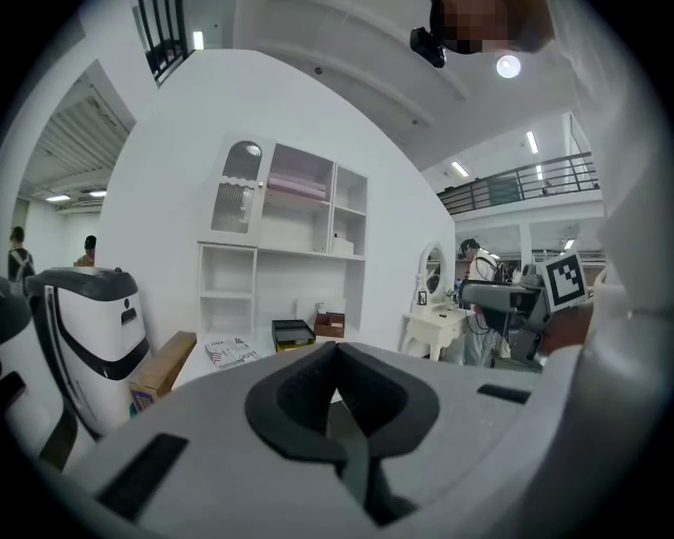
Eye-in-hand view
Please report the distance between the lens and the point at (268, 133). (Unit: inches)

38.4

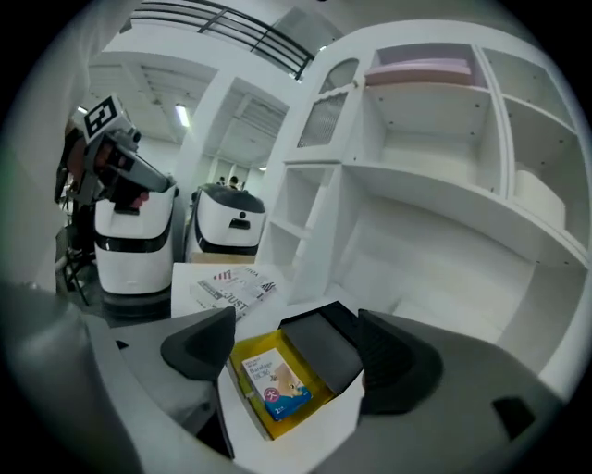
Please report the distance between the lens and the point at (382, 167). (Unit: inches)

11.1

